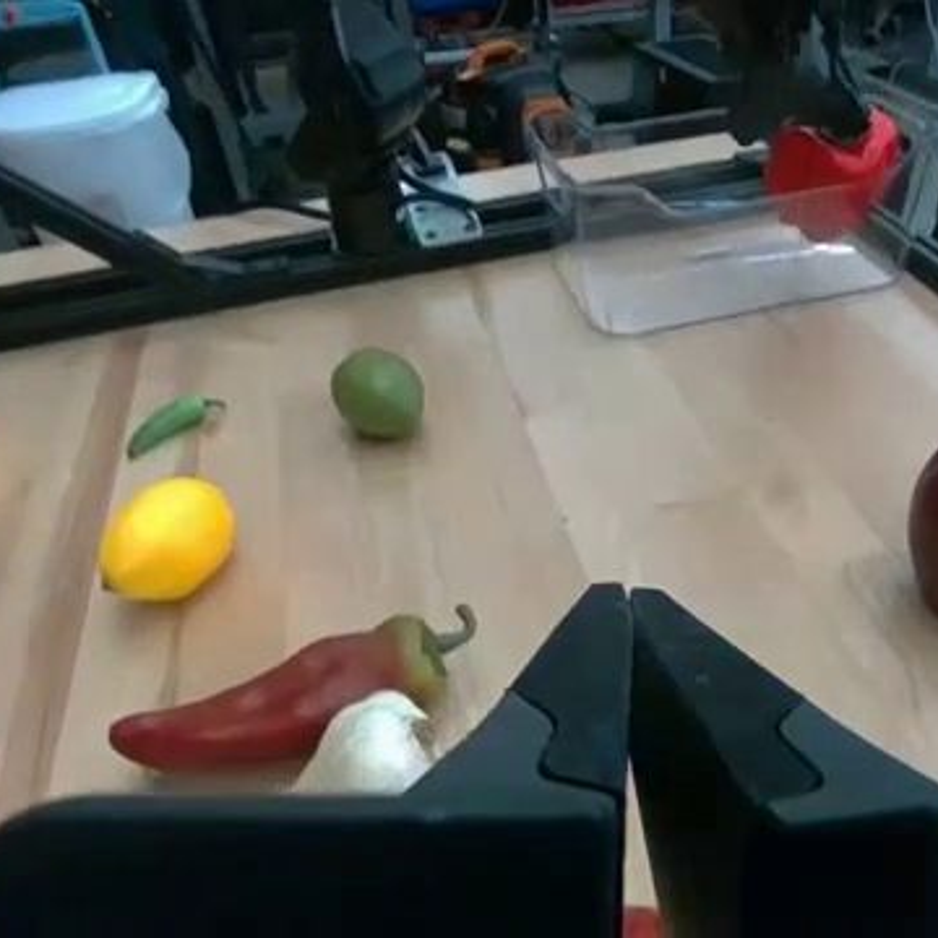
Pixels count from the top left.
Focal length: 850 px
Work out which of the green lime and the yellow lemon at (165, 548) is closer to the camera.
The yellow lemon.
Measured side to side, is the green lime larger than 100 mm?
No.
